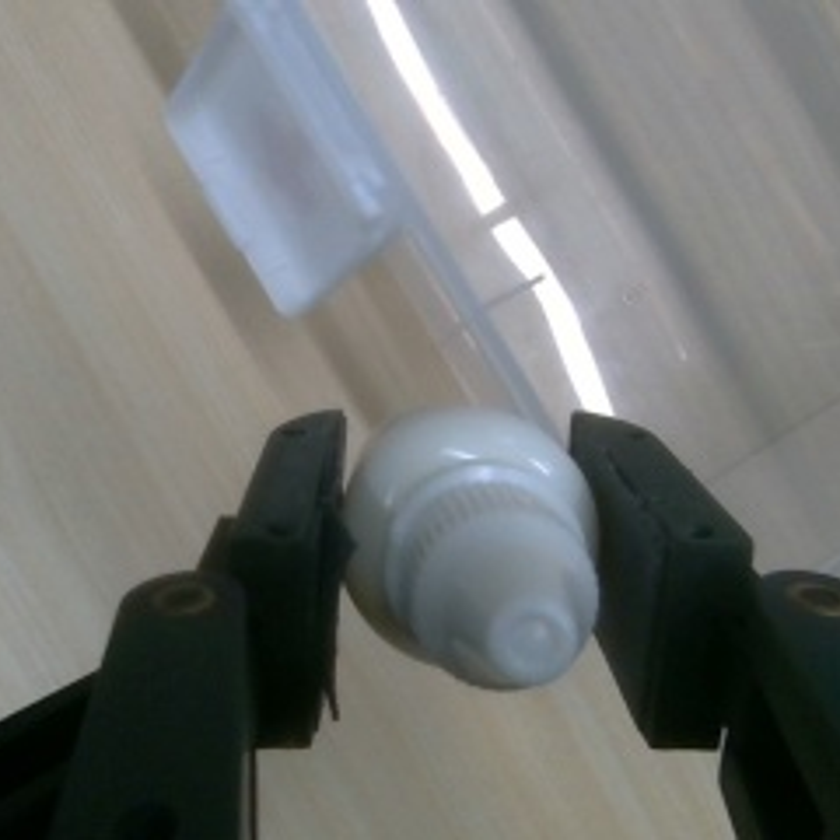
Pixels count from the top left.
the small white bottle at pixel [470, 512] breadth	26 mm
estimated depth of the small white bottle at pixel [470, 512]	78 mm
